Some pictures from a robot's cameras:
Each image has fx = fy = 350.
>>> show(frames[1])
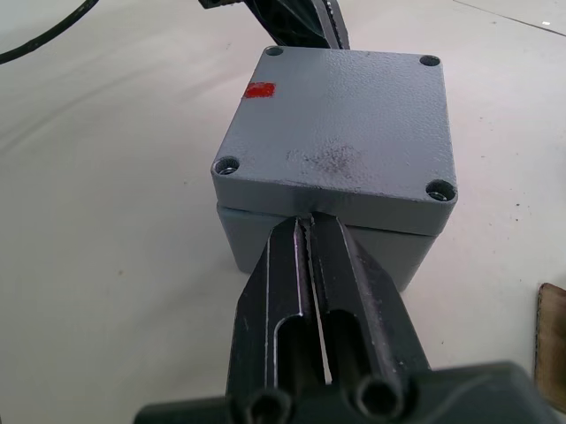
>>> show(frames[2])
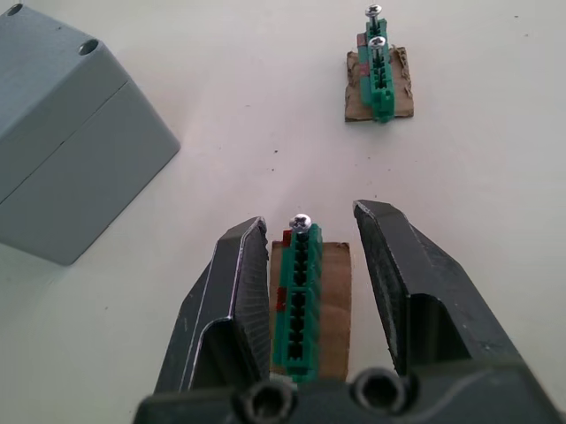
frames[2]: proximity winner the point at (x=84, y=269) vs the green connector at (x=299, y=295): The green connector at (x=299, y=295)
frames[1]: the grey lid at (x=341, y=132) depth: 107 mm
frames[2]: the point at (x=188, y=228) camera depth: 132 mm
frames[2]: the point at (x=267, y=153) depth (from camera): 142 mm
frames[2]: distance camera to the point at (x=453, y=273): 64 mm
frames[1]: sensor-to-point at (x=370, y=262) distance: 82 mm
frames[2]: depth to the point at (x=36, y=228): 121 mm
